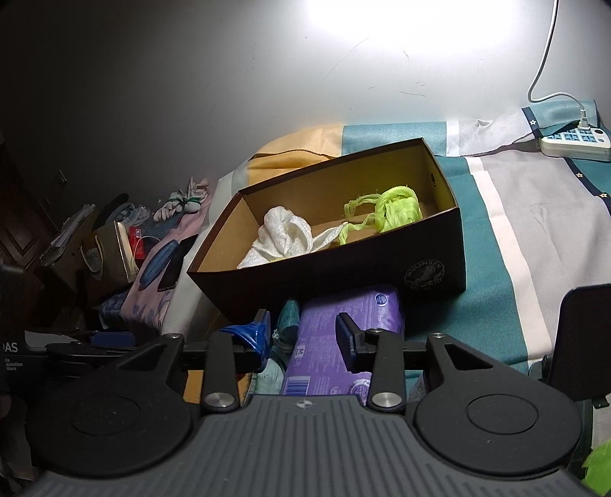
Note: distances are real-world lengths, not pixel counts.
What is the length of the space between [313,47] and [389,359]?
64.8 cm

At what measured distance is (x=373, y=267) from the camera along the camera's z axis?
0.265 meters

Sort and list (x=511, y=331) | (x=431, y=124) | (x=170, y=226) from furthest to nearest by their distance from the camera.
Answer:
1. (x=170, y=226)
2. (x=431, y=124)
3. (x=511, y=331)

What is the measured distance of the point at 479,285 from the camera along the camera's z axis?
0.274m

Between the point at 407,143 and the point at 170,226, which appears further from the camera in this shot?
the point at 170,226

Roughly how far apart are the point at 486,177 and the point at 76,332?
1.979 feet

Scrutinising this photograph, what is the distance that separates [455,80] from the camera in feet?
1.524

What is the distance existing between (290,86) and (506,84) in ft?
1.641

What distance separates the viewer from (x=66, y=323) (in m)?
0.876

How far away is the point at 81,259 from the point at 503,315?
103.7 centimetres

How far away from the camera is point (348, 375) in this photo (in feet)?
0.666

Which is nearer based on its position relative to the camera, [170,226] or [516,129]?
[516,129]

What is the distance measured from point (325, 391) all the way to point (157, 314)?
1.574ft

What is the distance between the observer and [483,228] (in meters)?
0.335

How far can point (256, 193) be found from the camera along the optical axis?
0.483m

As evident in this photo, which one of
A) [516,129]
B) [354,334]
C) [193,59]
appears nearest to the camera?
[354,334]

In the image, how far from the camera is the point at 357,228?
0.394 metres

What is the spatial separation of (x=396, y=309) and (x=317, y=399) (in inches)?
8.09

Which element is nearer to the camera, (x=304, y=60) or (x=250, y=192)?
(x=250, y=192)

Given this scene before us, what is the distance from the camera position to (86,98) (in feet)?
2.492

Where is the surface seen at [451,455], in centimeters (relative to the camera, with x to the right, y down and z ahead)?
(2.7, 3.8, 3.6)

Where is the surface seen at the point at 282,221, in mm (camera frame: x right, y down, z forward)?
(-38, -43, 459)

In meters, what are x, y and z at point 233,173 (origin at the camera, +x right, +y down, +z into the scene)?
(-0.168, -0.172, 0.631)
